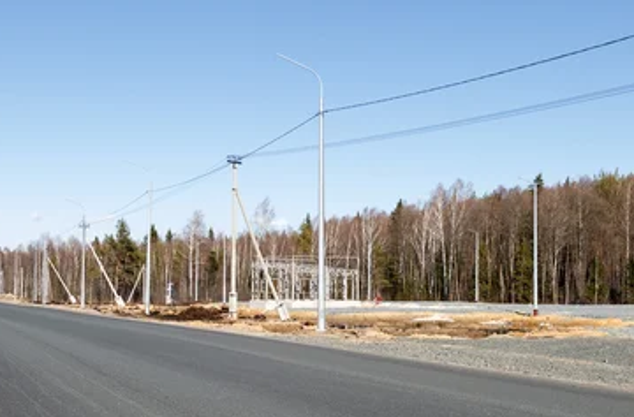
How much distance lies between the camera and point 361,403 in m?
9.83

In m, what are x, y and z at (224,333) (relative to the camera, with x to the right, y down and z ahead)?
(-3.82, 5.22, 29.30)

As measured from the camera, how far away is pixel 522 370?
14.9 m

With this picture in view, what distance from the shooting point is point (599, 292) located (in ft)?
237

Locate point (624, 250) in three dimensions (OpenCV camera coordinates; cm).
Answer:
(3246, 445, 7247)

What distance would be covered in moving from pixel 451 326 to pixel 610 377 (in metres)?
19.3

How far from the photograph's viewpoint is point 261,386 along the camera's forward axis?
1176 centimetres

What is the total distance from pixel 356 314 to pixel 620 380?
107 feet

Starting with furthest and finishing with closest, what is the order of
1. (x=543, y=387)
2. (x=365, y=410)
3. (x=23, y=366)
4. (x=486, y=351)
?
(x=486, y=351), (x=23, y=366), (x=543, y=387), (x=365, y=410)

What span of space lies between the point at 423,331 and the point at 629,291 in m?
45.3

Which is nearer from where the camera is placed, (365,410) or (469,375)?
(365,410)

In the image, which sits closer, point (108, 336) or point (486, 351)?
point (486, 351)

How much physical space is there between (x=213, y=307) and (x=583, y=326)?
99.4 feet

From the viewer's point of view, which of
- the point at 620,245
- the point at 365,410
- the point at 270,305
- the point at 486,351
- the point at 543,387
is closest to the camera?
the point at 365,410

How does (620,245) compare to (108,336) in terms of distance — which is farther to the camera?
(620,245)

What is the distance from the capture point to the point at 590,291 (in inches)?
2880

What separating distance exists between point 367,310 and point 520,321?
54.8 ft

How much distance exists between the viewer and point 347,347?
2156 cm

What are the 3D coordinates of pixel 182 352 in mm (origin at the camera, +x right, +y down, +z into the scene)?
(-3498, 3780, 18396)

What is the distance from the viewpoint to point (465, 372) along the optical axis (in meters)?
14.5

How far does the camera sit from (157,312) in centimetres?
5445

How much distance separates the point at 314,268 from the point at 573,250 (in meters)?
29.1

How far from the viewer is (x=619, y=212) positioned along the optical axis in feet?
242
